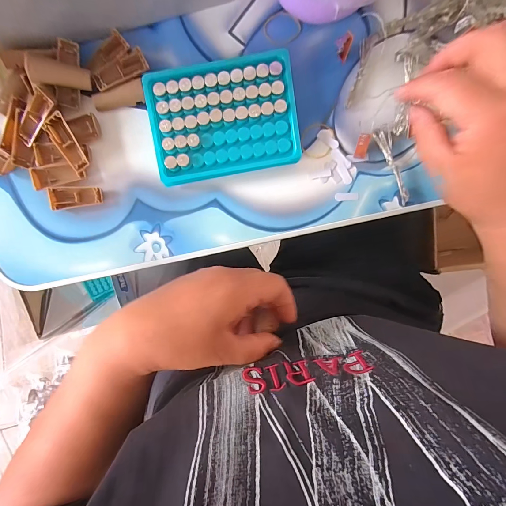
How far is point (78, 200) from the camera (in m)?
0.28
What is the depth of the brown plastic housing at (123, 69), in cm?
26.2
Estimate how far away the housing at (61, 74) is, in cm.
25.2
